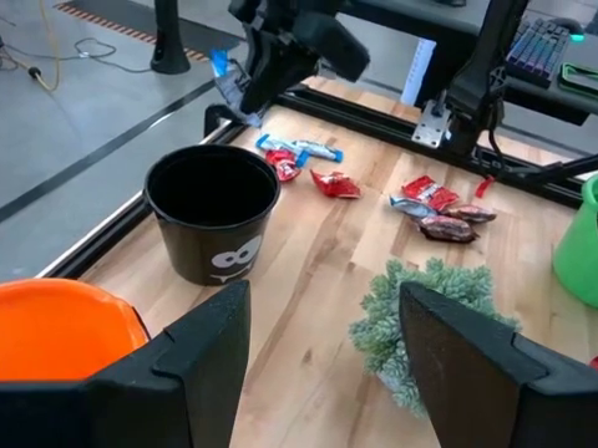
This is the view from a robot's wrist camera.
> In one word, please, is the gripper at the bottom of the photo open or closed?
Open
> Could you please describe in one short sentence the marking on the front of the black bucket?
It has a simple white cartoon face with eyes and a mouth.
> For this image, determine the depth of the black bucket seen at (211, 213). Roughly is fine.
539 mm
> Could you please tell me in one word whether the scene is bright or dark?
Bright
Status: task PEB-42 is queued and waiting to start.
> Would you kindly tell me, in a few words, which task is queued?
Task PEB-42
